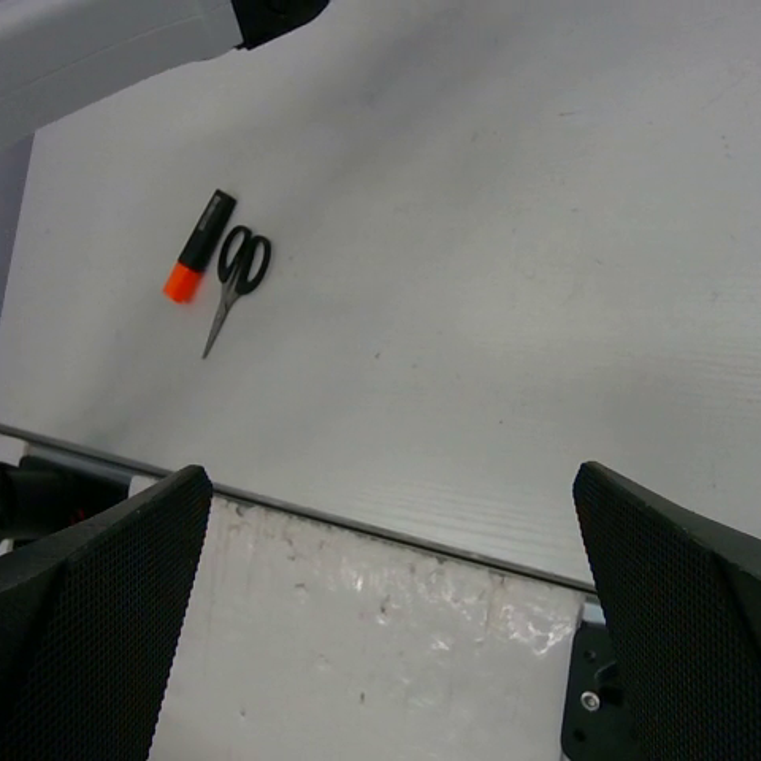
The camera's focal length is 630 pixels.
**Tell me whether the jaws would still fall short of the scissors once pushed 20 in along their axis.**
Nope.

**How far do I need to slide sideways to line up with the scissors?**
5.2 in left.

